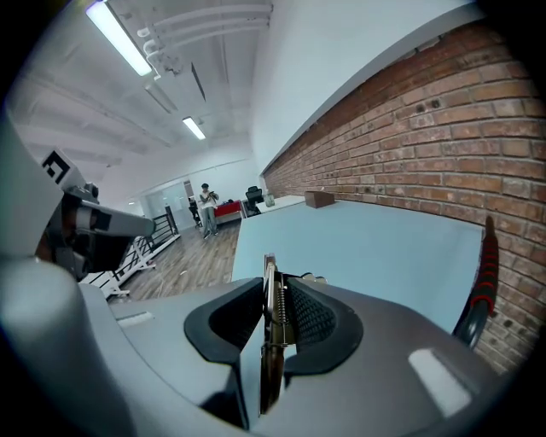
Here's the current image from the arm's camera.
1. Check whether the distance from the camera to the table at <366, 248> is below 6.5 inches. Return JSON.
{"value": false}
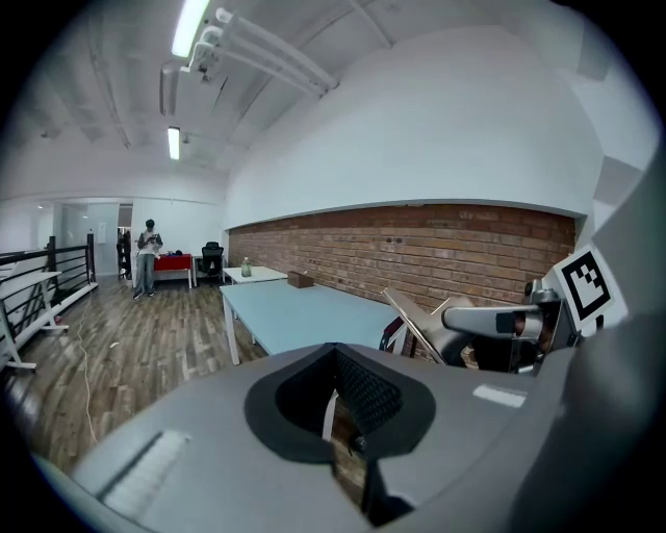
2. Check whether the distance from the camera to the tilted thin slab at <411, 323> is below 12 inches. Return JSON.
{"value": true}
